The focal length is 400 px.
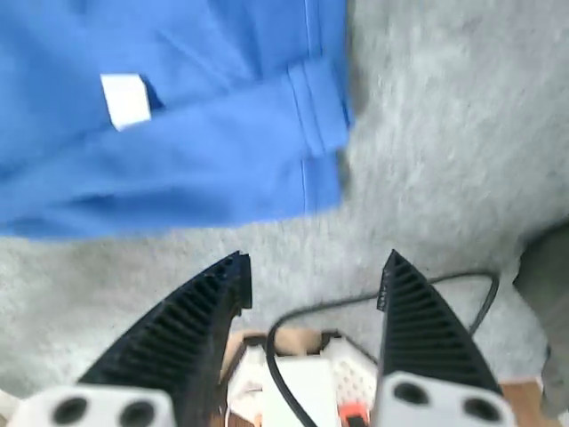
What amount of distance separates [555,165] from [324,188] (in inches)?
4.11

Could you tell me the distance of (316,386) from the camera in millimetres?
248

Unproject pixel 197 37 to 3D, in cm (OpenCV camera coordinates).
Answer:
(-3.1, -6.4, 15.2)

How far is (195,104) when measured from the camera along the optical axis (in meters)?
0.168

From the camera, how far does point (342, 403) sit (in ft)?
0.896

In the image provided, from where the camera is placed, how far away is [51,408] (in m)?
0.072

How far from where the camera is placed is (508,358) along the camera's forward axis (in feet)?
0.915

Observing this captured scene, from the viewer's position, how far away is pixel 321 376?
0.250 metres

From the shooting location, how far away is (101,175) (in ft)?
0.592

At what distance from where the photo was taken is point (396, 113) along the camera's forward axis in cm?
17.0

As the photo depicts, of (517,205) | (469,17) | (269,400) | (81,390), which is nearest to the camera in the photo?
(81,390)

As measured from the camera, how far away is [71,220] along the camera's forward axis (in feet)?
0.639

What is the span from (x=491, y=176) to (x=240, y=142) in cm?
11.6

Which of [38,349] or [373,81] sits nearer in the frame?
[373,81]

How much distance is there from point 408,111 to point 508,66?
40 mm

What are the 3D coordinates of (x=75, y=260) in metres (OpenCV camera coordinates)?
(-0.115, 0.029, 0.229)

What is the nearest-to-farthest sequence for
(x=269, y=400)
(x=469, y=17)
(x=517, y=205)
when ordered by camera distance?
(x=469, y=17) → (x=517, y=205) → (x=269, y=400)

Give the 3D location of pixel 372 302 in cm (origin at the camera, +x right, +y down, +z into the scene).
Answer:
(5.5, 5.6, 24.2)

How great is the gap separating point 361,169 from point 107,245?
0.465 feet

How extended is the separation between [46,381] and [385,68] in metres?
0.320

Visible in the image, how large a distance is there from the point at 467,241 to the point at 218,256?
13.3 centimetres

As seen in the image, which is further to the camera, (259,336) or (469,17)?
(259,336)
